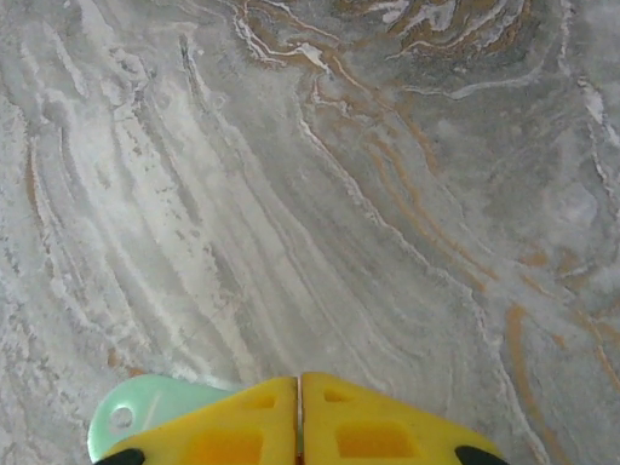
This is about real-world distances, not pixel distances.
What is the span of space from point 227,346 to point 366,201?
0.152 ft

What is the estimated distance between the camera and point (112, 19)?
0.452 ft

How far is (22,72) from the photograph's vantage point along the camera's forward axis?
0.463 feet

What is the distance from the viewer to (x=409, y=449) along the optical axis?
7.0 centimetres

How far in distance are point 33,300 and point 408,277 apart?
97 mm

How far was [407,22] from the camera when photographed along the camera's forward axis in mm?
117

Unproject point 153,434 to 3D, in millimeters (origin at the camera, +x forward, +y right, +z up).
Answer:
(70, -23, -30)

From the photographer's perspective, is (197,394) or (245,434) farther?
(197,394)

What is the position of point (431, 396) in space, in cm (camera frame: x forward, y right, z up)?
(9.8, 2.5, -3.4)

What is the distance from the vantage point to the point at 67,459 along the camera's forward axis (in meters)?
0.112

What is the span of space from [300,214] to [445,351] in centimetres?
4.4

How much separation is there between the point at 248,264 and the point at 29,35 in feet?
0.350

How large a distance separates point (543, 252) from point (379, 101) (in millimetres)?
50

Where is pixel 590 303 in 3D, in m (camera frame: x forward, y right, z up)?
(0.096, 0.056, -0.014)

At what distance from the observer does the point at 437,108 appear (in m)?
0.111

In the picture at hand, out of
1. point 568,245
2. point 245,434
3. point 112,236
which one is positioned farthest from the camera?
point 112,236

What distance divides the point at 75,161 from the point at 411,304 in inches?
3.86

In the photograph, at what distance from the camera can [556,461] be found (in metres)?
0.091

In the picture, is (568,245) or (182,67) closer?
(568,245)

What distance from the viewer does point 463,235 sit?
103 mm

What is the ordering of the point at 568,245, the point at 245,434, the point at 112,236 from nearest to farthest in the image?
the point at 245,434 < the point at 568,245 < the point at 112,236

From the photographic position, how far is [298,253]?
110 millimetres

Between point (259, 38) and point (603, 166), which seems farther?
point (259, 38)
